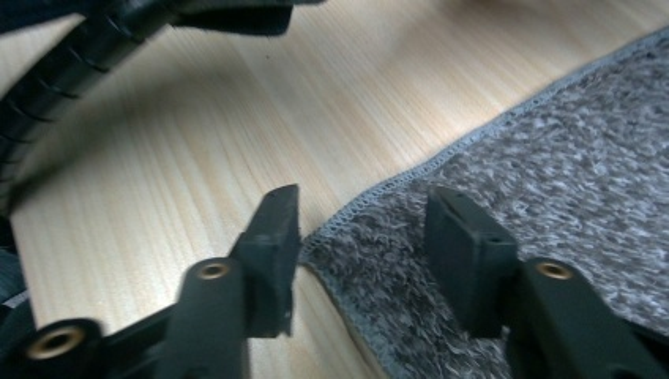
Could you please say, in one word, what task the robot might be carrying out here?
Folding

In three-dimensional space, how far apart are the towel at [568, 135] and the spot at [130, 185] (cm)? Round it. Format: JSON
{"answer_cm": 18}

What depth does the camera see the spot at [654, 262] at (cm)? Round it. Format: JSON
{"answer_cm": 12}

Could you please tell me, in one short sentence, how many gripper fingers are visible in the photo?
There are two gripper fingers visible.

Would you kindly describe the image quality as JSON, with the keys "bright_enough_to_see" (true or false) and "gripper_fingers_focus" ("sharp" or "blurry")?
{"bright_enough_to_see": true, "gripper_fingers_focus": "blurry"}

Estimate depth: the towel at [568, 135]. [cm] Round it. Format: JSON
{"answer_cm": 15}

